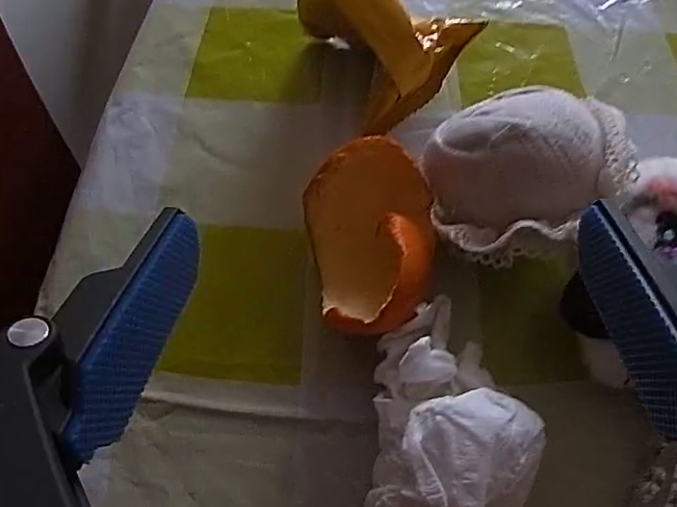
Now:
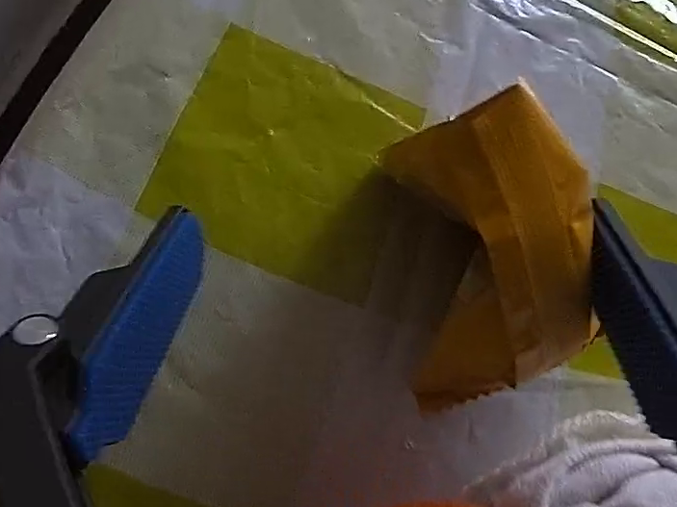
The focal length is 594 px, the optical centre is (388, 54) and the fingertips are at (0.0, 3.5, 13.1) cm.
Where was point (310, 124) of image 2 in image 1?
[269, 36]
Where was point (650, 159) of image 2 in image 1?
[488, 0]
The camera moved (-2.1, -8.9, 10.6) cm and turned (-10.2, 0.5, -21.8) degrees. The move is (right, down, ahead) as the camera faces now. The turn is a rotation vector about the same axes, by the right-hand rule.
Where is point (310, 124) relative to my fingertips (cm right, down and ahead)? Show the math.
Match in image 1: (269, 36)
Lens distortion: small
With the camera's turn undone = (269, 36) rotated by (10.2, -0.5, 21.8) degrees = (296, -115)
Shift in y = -115 - 124 = -239 px
Pixels from centre = -115 - 54 = -169 px
Depth = (focal length * move down - pixels from centre * move ahead) / shift = (594 * (-8.9) - (-169) * 10.6) / (-239) = (-5286.6 - (-1791.4)) / (-239) = -3495.2 / (-239) = 14.6 cm
Right of the camera = (x - centre x) * depth / focal length = (310 - 388) * 14.6 / 594 = -1.9 cm
Down from the camera = (y - centre y) * depth / focal length = (124 - 54) * 14.6 / 594 = 1.7 cm
From the fingertips = (right, down, depth) - fingertips = (-1.9, 1.7, 14.6) - (0.0, 3.5, 13.1) = (-1.9, -1.8, 1.5) cm
Between the fingers? no
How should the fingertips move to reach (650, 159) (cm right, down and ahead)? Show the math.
Match in image 1: (488, 0)
Lens distortion: significant, but it mostly cancels in the depth
With the camera's turn undone = (488, 0) rotated by (10.2, -0.5, 21.8) degrees = (519, -65)
Shift in y = -65 - 159 = -224 px
Pixels from centre = -65 - 54 = -119 px
Depth = (focal length * move down - pixels from centre * move ahead) / shift = (594 * (-8.9) - (-119) * 10.6) / (-224) = (-5286.6 - (-1261.4)) / (-224) = -4025.2 / (-224) = 18.0 cm
Right of the camera ~ 8.6 cm
Down from the camera ~ 3.5 cm
From the fingertips = (right, down, depth) - fingertips = (8.6, 3.5, 18.0) - (0.0, 3.5, 13.1) = (8.6, 0.0, 4.9) cm
Between the fingers? no
